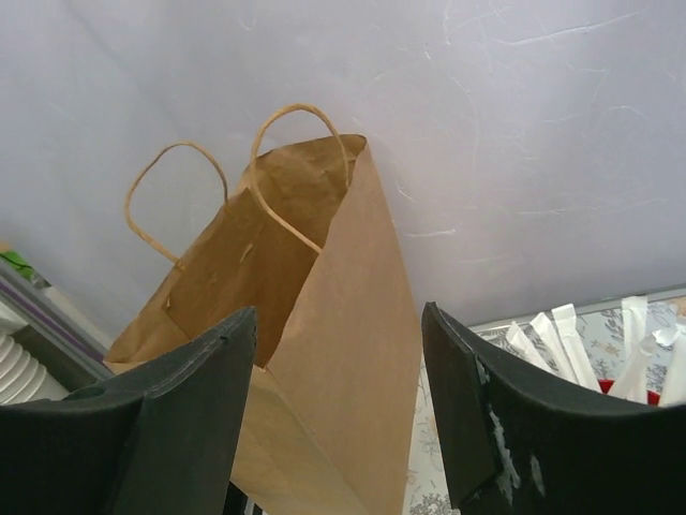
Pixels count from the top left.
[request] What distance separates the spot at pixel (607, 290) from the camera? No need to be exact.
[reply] Approximately 22 in
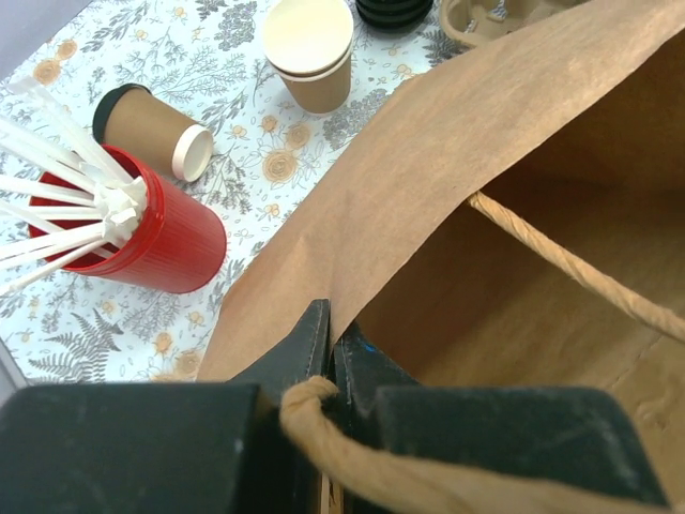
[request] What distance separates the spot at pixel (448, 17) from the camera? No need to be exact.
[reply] Approximately 17 in
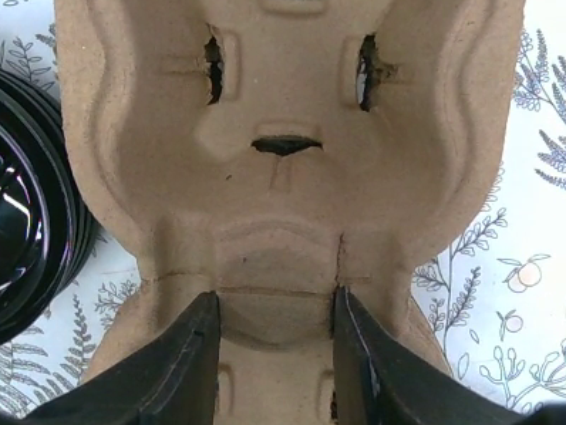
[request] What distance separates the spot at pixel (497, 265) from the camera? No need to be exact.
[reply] Approximately 8 in
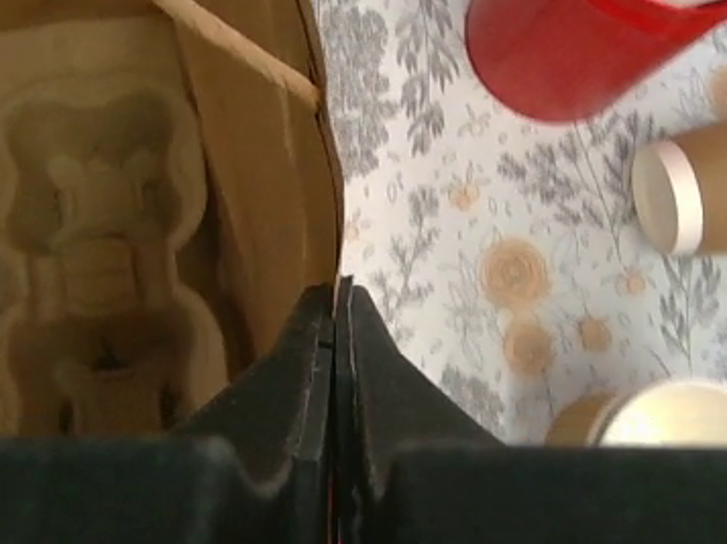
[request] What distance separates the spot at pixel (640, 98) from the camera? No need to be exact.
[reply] Approximately 19 in
